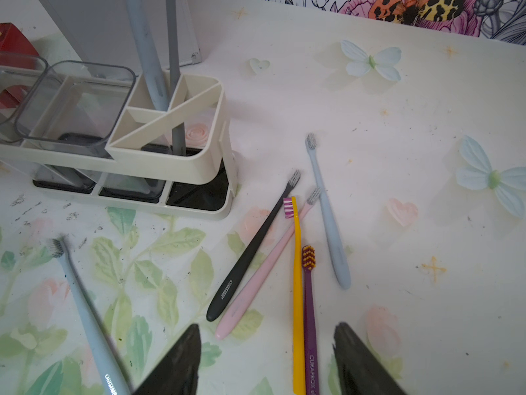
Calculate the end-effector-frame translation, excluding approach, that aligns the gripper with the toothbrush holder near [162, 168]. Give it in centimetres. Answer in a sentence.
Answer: Along its own axes, the gripper should go toward the toothbrush holder near [162, 168] by 8.1 cm to the left and 3.7 cm up.
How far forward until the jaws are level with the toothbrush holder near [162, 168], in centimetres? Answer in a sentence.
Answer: The axial distance from the jaws to the toothbrush holder near [162, 168] is 9.9 cm.
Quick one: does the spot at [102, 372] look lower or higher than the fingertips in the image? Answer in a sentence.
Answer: The spot at [102, 372] is lower in the image.
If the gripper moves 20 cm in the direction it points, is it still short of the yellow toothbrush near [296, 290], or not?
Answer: No.
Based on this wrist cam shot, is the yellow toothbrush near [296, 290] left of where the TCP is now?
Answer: No.
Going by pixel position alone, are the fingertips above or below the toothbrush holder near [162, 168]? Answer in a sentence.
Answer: The fingertips appear below the toothbrush holder near [162, 168] in the image.
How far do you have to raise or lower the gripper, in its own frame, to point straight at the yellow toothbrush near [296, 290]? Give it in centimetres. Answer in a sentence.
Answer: For the arm to point straight at the yellow toothbrush near [296, 290], its up/down shift in the gripper's frame is 8.4 cm down.
